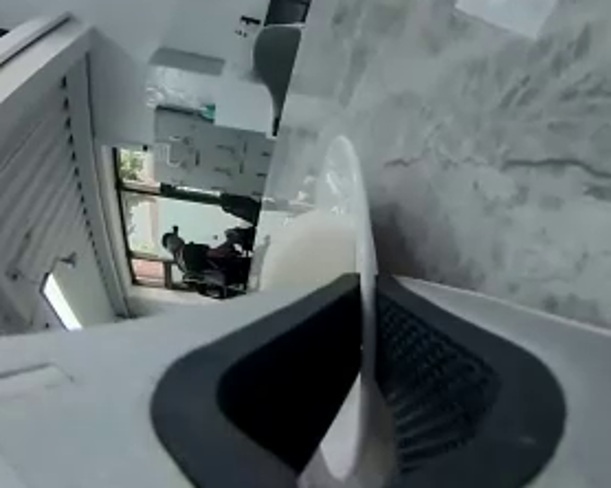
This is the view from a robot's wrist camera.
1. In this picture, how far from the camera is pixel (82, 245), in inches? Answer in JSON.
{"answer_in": 176.6}
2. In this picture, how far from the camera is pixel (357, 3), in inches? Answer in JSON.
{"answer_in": 8.4}
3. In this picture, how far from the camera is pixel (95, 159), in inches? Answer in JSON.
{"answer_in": 149.1}
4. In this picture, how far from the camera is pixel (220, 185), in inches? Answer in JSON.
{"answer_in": 140.1}
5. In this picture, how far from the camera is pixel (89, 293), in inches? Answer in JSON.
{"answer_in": 199.6}
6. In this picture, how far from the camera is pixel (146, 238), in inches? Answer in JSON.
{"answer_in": 209.0}
